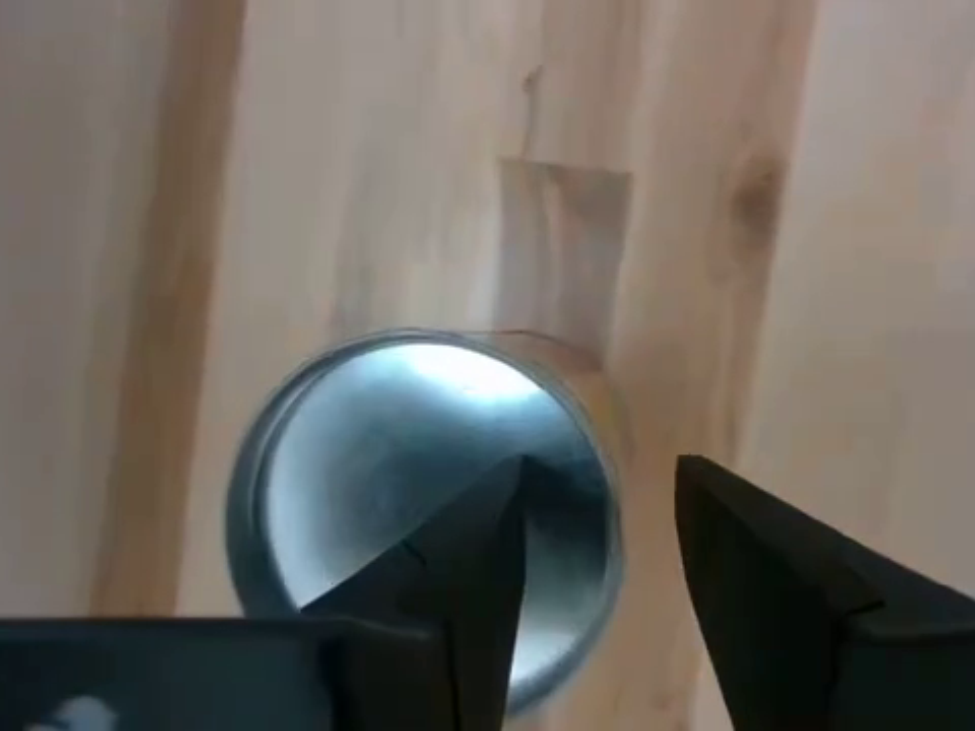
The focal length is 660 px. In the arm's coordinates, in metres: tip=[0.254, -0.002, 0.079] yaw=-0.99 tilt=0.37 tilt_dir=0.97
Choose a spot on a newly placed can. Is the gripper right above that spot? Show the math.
Newly placed can: pixel (417, 405)
Going straight down, the gripper lands at: (595, 487)
Error right in the picture ≈ -0.028 m
Error up in the picture ≈ 0.015 m
Picture right, in the arm's axes = (cos(yaw), sin(yaw)) = (cos(-0.99), sin(-0.99)) = (0.549, -0.836)
Picture up, in the arm's axes = (-sin(yaw), cos(yaw)) = (0.836, 0.549)
Move = error right * picture right + error up * picture up = -0.028 * (0.549, -0.836) + 0.015 * (0.836, 0.549) = (-0.003, 0.032) m
New position = tip + move = (0.254, -0.002) + (-0.003, 0.032) = (0.251, 0.030) m
Length of the move = sqrt((-0.003)^2 + 0.032^2) = 0.032 m
Lined up (within 0.02 m)? 0.032 >= 0.02, so no
